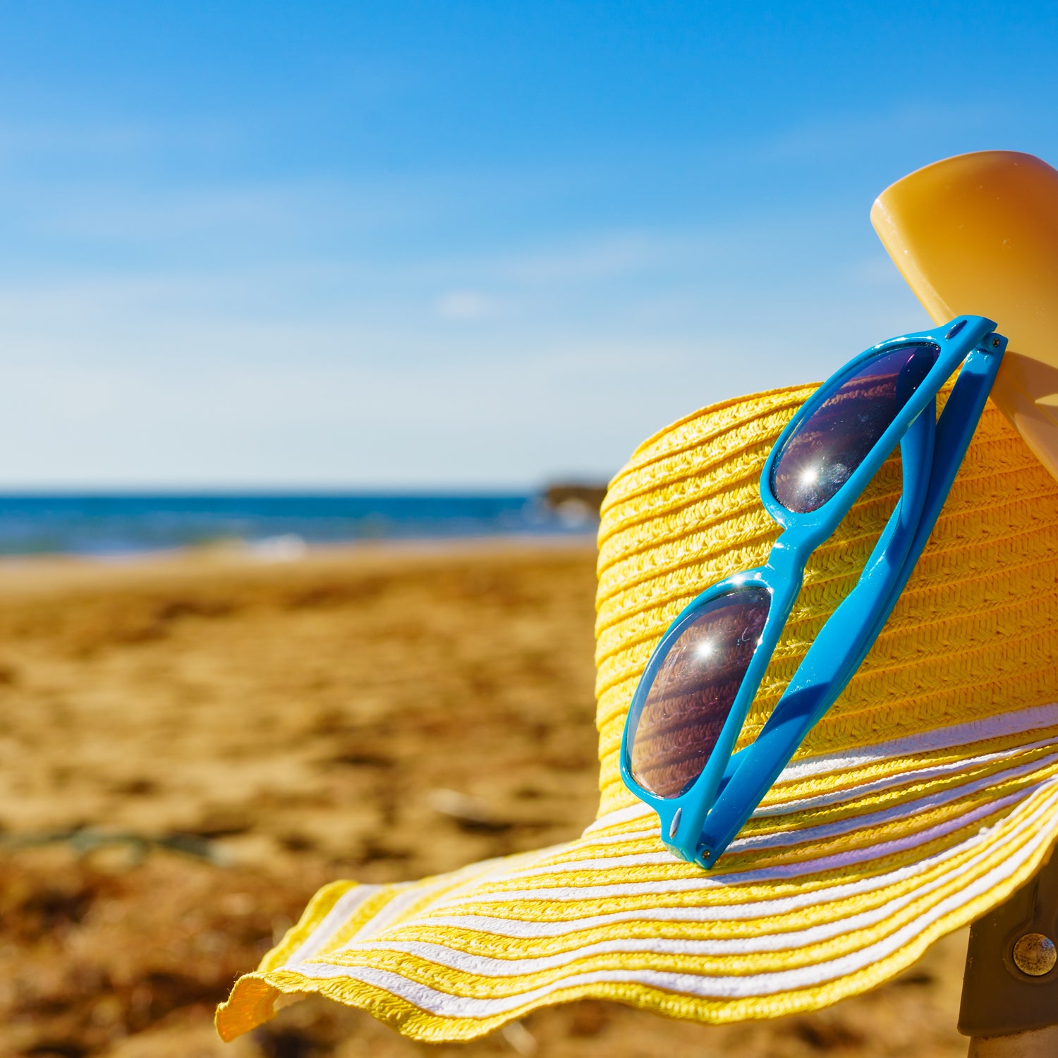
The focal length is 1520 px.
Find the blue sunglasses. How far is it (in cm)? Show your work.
Position in the image: (765, 596)
Opposite edges: (664, 837), (964, 317)
Size in pixels = √((964 − 664)² + (837 − 317)²) = 600 px
Real size ≈ 13.9 cm
Distance = focal length × real size ÷ size in pixels = 1520 × 13.9 ÷ 600 = 35.2 cm
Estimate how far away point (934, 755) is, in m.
0.358
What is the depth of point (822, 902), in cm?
33.3
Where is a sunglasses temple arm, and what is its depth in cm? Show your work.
Position in the image: (791, 733)
Opposite edges: (707, 865), (1003, 340)
Size in pixels = √((1003 − 707)² + (865 − 340)²) = 603 px
Real size ≈ 13.8 cm
Distance = focal length × real size ÷ size in pixels = 1520 × 13.8 ÷ 603 = 34.8 cm
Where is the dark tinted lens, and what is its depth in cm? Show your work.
Position in the image: (695, 691)
Opposite edges: (647, 788), (748, 587)
Size in pixels = √((748 − 647)² + (788 − 587)²) = 225 px
Real size ≈ 5.4 cm
Distance = focal length × real size ÷ size in pixels = 1520 × 5.4 ÷ 225 = 36.5 cm
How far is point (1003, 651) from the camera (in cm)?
36.0
